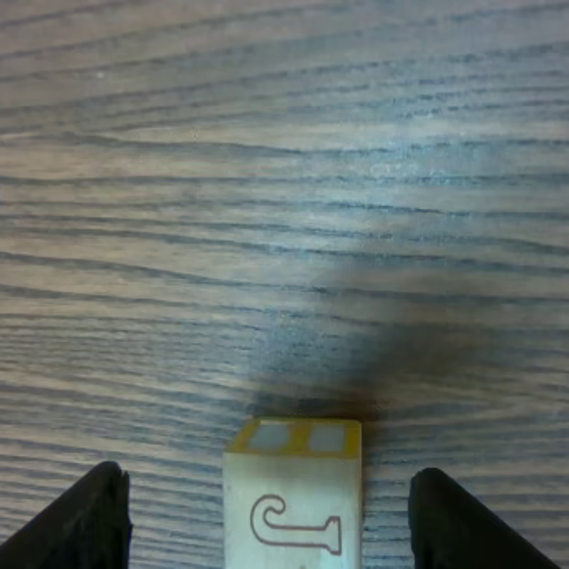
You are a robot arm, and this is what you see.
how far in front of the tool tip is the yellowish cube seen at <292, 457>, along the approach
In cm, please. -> 1.8 centimeters
